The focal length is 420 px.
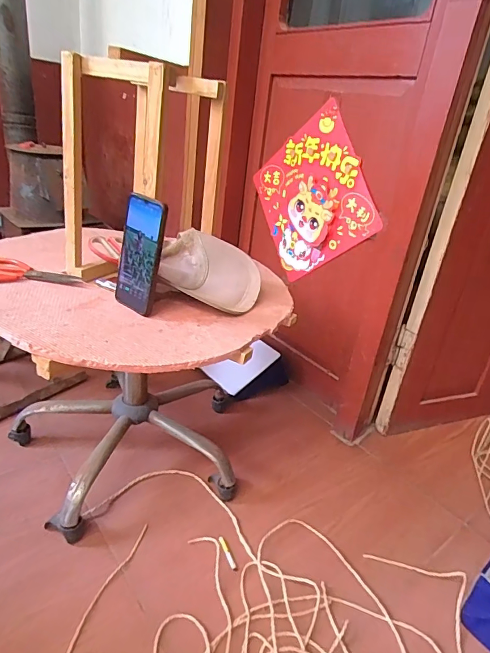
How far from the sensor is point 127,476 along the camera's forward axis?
0.863 m

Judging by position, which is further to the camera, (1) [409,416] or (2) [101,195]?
(2) [101,195]

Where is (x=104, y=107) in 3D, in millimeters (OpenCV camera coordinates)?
(-431, -671, 1302)

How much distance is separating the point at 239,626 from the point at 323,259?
2.556 feet

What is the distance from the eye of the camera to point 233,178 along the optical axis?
46.62 inches

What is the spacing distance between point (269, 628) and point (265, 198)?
970 millimetres

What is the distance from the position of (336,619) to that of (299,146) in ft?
3.197

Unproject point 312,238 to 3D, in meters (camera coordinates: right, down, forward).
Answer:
(0.168, -0.219, 1.051)

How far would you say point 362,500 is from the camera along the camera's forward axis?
0.881m

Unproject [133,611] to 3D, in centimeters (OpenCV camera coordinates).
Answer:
(-16.5, 42.4, 62.9)

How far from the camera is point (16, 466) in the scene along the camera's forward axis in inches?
33.32

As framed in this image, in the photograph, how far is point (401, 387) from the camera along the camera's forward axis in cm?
100.6

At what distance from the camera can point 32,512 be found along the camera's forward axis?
2.468 feet

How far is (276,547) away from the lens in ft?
2.434

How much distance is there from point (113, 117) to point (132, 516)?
3.819 feet

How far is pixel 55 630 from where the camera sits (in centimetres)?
59.6

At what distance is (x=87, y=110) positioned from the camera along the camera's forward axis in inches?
52.09

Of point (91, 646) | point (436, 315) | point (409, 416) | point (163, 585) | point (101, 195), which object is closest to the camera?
point (91, 646)

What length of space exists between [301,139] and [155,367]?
75.5 centimetres

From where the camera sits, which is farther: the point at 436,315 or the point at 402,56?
the point at 436,315

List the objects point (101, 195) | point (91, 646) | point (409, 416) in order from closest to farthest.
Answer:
1. point (91, 646)
2. point (409, 416)
3. point (101, 195)

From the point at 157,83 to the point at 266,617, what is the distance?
0.764 metres

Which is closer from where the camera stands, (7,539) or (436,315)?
(7,539)
